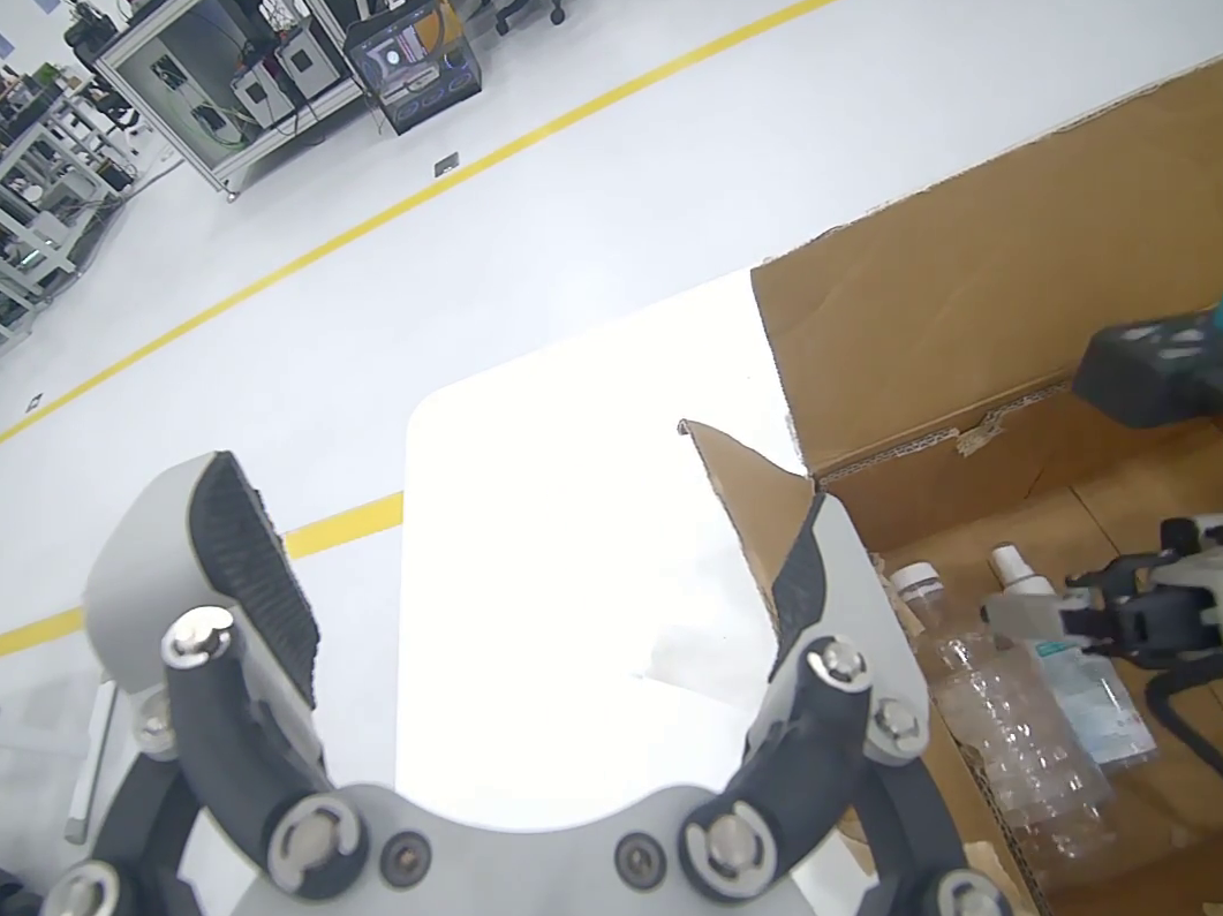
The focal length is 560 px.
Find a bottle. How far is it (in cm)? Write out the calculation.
Location: (991, 696)
Endpoints: (914, 563), (1091, 859)
Apparent size = sqrt((1091 - 914)^2 + (859 - 563)^2) = 345 px
Physical size: about 18.5 cm
Distance from the camera = focal length * physical size / apparent size = 560 * 18.5 / 345 = 30.0 cm
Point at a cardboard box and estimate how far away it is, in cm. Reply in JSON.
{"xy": [930, 333], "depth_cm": 25.7}
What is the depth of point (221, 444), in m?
1.967
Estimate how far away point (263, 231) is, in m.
2.740
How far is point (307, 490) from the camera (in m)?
1.658
